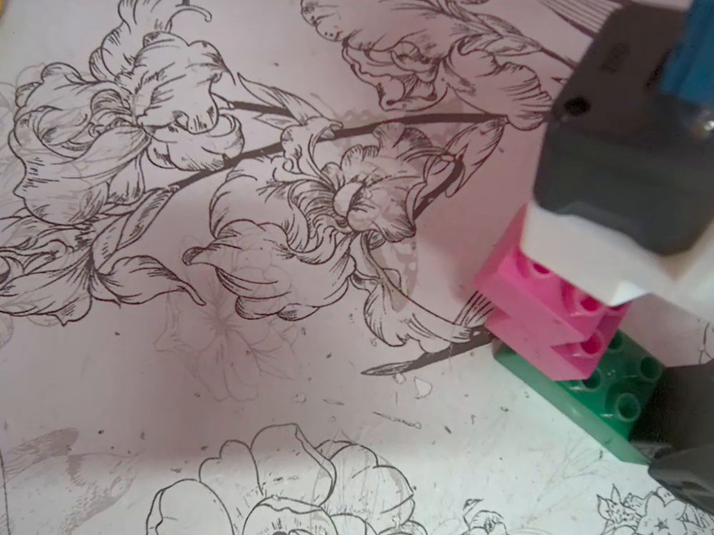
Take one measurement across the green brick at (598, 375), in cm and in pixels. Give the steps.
Actual span ≈ 3.4 cm
Opposite edges: (566, 414), (629, 338)
Span in the image = √((629 − 566)² + (414 − 338)²) = 99 px
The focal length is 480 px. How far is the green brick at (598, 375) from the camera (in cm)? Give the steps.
Depth = focal length × actual span / span in the image = 480 × 3.4 / 99 = 16.5 cm
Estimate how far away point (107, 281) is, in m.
0.18
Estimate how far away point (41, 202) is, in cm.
18.7
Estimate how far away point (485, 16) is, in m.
0.22
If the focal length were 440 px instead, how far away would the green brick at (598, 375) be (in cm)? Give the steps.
Depth = focal length × actual span / span in the image = 440 × 3.4 / 99 = 15.1 cm
